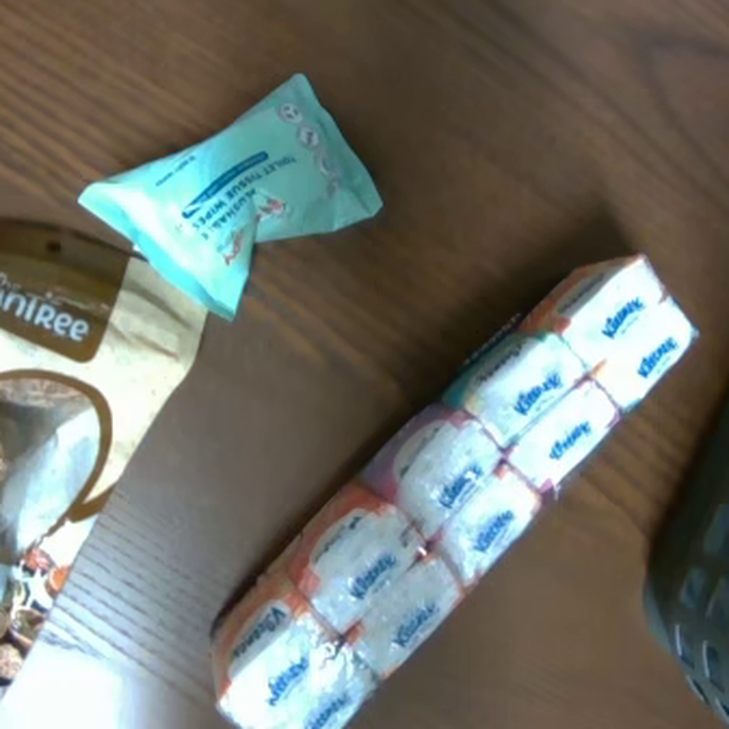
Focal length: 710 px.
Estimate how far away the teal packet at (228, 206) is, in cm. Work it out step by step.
Real span ≈ 11.4 cm
Edges: (148, 259), (338, 134)
Span in the image = √((338 - 148)² + (259 - 134)²) = 227 px
Distance from the camera = focal length · real span / span in the image = 710 · 11.4 / 227 = 35.7 cm
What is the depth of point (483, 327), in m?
0.385
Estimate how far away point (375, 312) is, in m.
0.376
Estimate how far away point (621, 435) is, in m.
0.395
